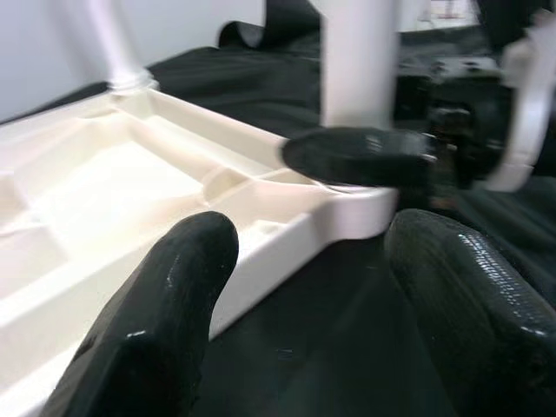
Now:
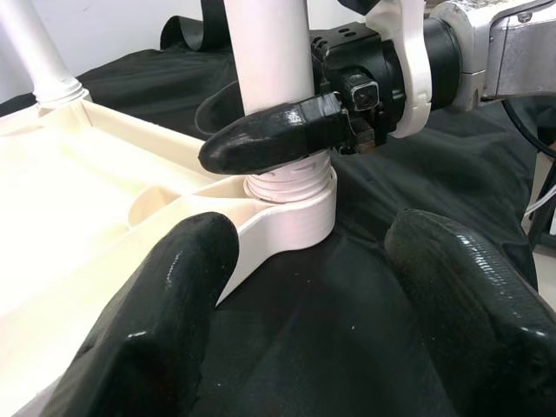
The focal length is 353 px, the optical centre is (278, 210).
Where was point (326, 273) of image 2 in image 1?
[386, 263]
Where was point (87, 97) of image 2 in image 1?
[155, 87]
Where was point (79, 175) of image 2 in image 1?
[147, 158]
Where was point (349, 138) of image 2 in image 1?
moved
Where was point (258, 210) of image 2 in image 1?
[321, 198]
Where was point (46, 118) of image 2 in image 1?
[119, 104]
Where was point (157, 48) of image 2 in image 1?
[215, 45]
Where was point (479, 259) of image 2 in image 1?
on the gripper
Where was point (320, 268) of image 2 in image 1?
[380, 258]
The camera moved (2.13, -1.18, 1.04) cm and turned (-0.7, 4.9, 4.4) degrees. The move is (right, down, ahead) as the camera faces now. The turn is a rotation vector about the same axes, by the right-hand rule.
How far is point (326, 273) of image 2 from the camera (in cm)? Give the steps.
In image 1: (386, 263)
Lens distortion: small
Without the rotation = (386, 263) rotated by (0.7, -4.9, -4.4) degrees = (357, 250)
Shift in x = 357 - 326 = 31 px
Pixels from centre = 357 - 278 = 79 px
Depth = (focal length × move right - pixels from centre × move ahead) / shift = (353 × 2.13 - 79 × 1.04) / 31 = (751.89 - 82.16) / 31 = 669.73 / 31 = 21.6 cm
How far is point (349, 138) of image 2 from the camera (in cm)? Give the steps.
In image 1: it moved, so can't triangulate
Depth by eye ≈ 17.1 cm
